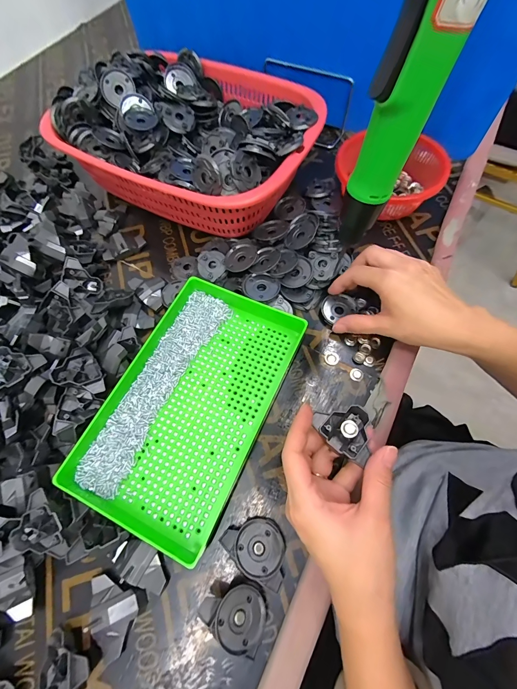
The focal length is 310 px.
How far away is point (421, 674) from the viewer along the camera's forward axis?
229 millimetres

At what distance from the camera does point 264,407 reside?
31.8 cm

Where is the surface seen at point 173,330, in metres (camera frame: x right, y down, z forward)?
(-0.096, -0.016, 0.346)

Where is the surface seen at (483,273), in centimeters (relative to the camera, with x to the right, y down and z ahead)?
(87.5, -27.6, 118.8)

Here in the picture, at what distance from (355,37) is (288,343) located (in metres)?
0.398

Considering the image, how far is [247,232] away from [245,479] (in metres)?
0.300

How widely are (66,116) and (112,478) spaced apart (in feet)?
1.463

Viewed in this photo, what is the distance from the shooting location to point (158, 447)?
305mm

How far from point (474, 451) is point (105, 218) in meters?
0.567

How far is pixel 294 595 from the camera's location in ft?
0.859

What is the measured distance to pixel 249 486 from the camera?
29.7cm

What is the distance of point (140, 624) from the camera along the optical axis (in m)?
0.258

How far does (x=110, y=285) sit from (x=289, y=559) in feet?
1.225

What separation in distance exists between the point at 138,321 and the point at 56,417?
131 millimetres

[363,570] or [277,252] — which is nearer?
[363,570]

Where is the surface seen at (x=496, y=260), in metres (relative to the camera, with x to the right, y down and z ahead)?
(0.915, -0.323, 1.173)

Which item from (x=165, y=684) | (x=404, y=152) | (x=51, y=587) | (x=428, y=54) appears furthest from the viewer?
(x=51, y=587)

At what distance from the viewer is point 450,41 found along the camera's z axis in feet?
0.492

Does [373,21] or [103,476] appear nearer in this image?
[103,476]

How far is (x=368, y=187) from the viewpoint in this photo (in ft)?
0.711

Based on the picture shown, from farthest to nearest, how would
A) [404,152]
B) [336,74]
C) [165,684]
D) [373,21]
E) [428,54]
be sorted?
[336,74] → [373,21] → [165,684] → [404,152] → [428,54]

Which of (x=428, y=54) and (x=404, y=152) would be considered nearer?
(x=428, y=54)

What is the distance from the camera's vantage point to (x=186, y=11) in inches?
18.34
